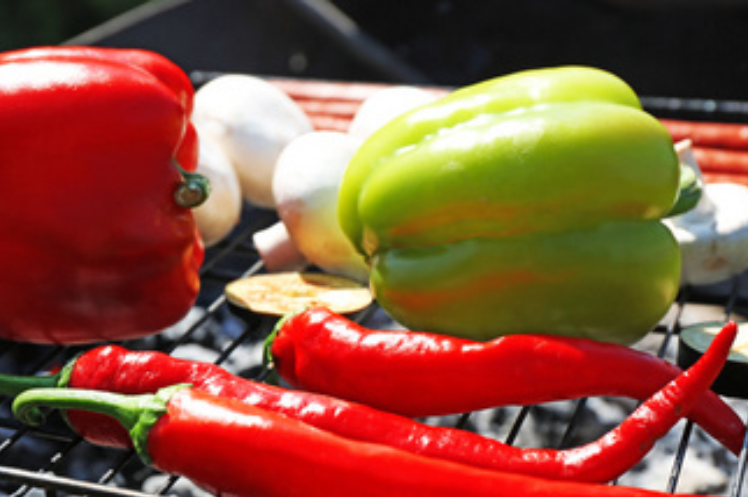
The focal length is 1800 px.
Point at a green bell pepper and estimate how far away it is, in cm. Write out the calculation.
Location: (521, 212)
Opposite edges: (340, 212), (693, 198)
Span in the image = sqrt((693 - 340)**2 + (212 - 198)**2) = 353 px
Physical span ~ 10.4 cm
Depth = focal length * physical span / span in the image = 1800 * 10.4 / 353 = 53.0 cm
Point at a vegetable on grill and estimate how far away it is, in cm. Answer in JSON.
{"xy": [328, 407], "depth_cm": 48.7}
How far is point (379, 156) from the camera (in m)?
0.553
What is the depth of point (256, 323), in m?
0.585
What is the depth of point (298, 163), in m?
0.610
